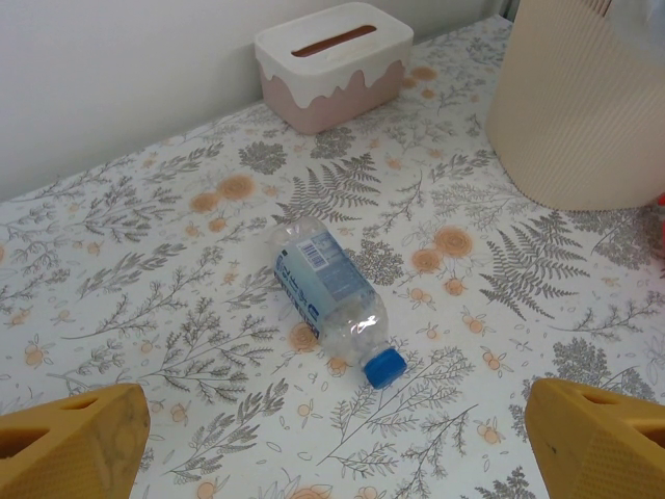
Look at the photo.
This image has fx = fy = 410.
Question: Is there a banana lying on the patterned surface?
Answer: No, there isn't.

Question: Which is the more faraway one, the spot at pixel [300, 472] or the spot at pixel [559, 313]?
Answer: The spot at pixel [559, 313].

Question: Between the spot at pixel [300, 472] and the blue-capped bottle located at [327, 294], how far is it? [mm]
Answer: 135 mm.

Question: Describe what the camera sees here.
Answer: A clear plastic bottle lies on its side on a white surface printed with grey plants and orange flowers. A pink and white box with a slot in its lid sits near the wall, and part of a ribbed beige container shows at the right. Two yellow gripper fingers reach in from the bottom corners.

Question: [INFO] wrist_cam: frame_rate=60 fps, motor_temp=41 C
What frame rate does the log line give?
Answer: The log line gives a frame rate of 60 fps.

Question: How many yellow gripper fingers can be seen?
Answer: There are two yellow gripper fingers.

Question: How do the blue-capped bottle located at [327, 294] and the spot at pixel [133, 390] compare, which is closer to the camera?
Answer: The spot at pixel [133, 390].

